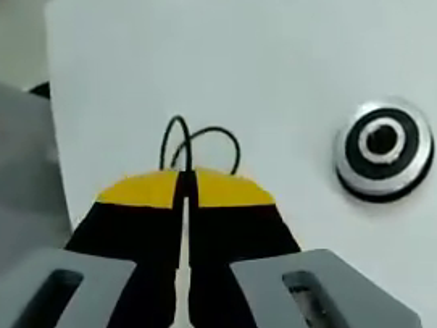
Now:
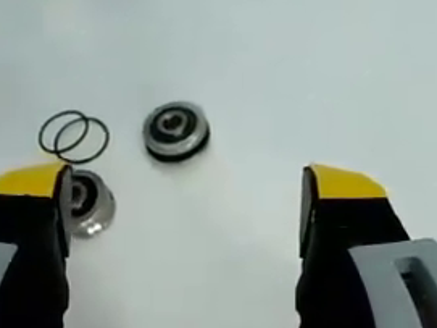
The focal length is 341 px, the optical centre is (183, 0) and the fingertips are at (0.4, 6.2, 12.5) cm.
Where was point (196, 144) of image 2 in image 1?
[423, 173]
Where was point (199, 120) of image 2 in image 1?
[419, 129]
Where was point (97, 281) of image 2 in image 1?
out of view
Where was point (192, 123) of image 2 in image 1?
[413, 138]
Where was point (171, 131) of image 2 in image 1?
[383, 157]
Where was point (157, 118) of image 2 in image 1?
[356, 136]
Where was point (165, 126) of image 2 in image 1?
[371, 149]
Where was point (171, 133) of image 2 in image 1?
[383, 159]
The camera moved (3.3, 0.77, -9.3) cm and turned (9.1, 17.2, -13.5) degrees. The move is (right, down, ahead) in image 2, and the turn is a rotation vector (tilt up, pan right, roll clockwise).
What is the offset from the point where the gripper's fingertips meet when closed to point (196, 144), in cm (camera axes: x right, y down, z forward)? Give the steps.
In image 1: (423, 173)
Lens distortion: too large to triangulate
Depth ≈ 19.3 cm
Right of the camera ≈ 0.8 cm
Down from the camera ≈ 8.6 cm
Offset = (right, down, depth) − fingertips = (0.8, 8.6, 19.3) − (0.4, 6.2, 12.5) = (0.4, 2.4, 6.8) cm
Would closing now pinch that exact spot? no
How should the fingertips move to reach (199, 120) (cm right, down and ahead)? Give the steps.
In image 1: (419, 129)
Lens distortion: too large to triangulate
Depth ≈ 20.4 cm
Right of the camera ≈ 1.0 cm
Down from the camera ≈ 7.4 cm
Offset = (right, down, depth) − fingertips = (1.0, 7.4, 20.4) − (0.4, 6.2, 12.5) = (0.6, 1.2, 7.9) cm
Would closing now pinch that exact spot? no
